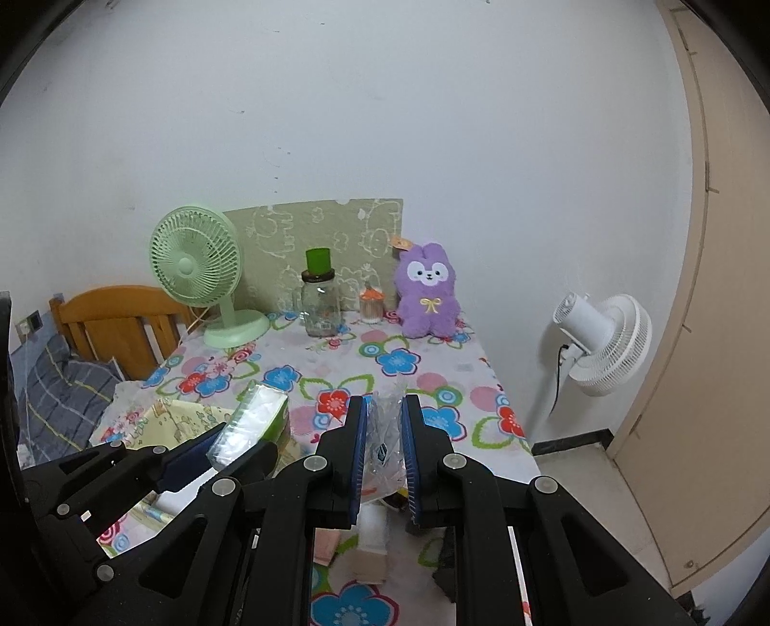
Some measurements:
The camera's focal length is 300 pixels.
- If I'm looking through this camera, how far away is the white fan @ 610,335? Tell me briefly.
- The camera is 58.0 centimetres from the white fan @ 610,335.
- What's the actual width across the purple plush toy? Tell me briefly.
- The purple plush toy: about 12.1 centimetres.
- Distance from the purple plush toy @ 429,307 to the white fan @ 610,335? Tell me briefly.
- 47.8 centimetres or so.
